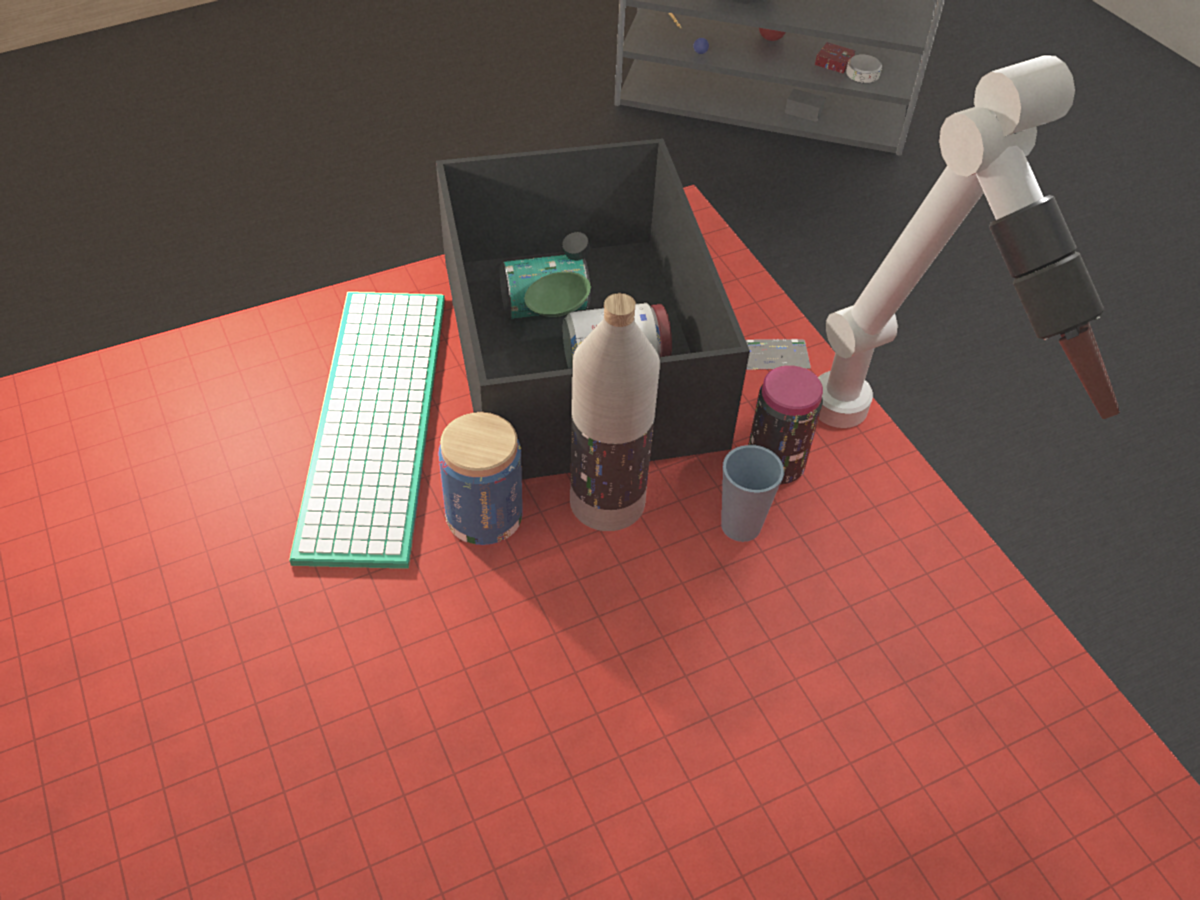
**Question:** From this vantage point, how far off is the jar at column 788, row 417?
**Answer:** 1.28 m

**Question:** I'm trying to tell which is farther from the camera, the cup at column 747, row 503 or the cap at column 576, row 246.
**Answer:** the cap

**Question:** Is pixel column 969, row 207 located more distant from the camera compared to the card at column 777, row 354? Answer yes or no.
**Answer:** no

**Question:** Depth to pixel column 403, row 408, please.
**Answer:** 1.41 m

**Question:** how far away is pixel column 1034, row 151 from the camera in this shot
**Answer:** 3.05 m

